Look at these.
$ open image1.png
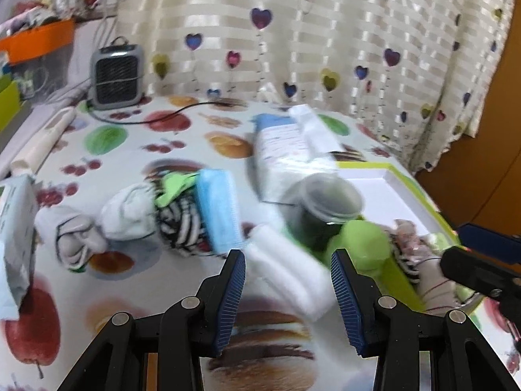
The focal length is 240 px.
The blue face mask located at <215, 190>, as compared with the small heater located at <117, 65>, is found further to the right in the image.
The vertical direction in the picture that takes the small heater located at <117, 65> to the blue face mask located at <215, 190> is down.
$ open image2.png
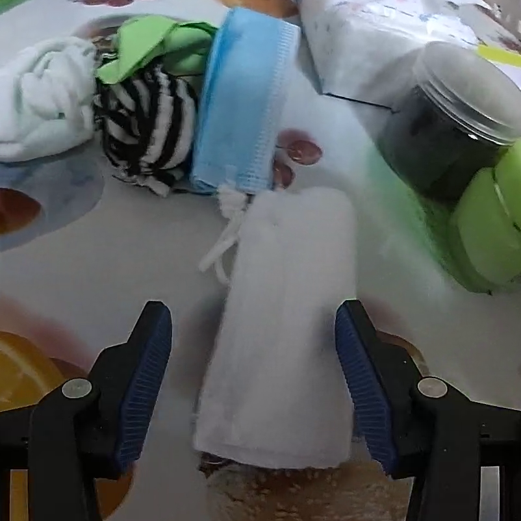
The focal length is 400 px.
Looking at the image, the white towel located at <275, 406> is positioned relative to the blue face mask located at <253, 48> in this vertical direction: down.
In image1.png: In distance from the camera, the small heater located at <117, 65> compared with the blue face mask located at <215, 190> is farther.
